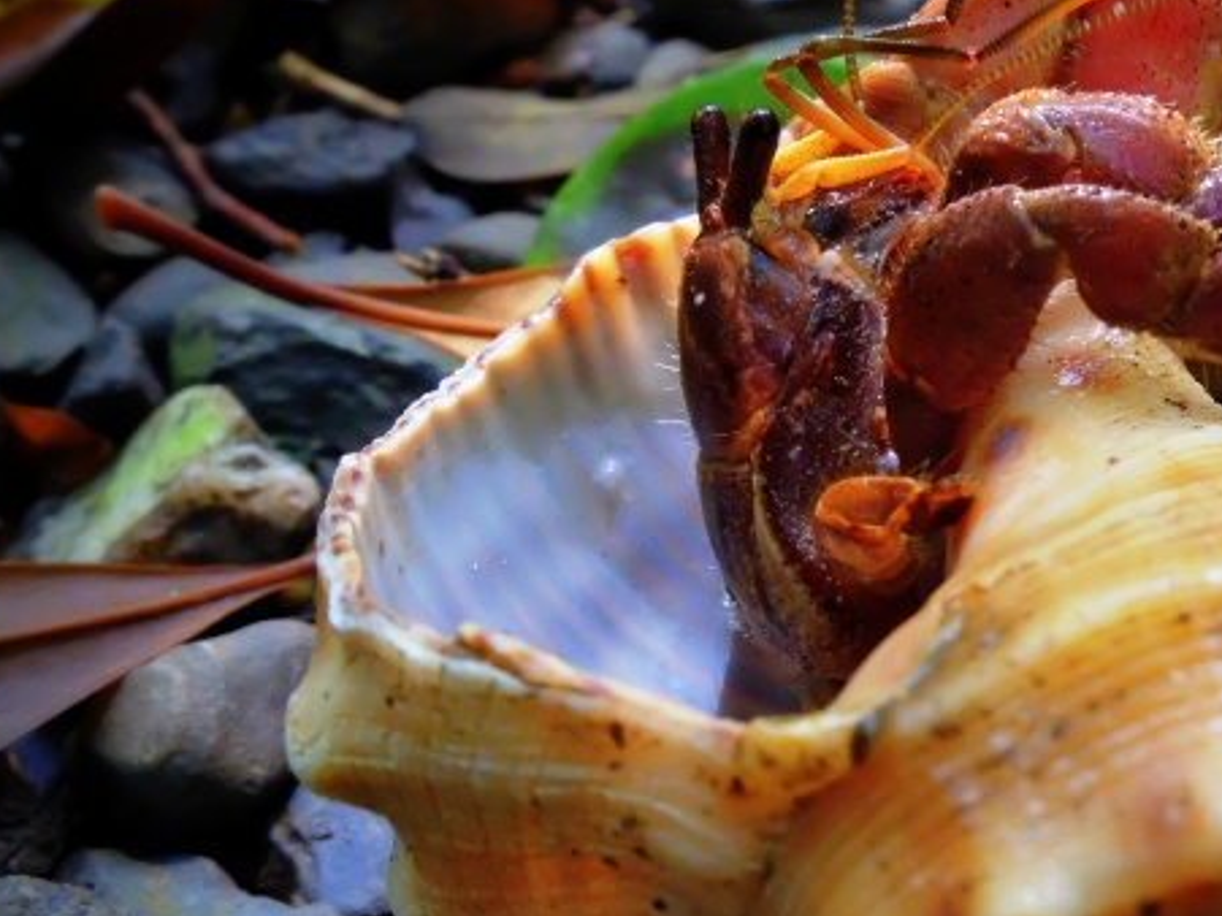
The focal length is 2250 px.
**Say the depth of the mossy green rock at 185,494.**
Its depth is about 6.3 in.

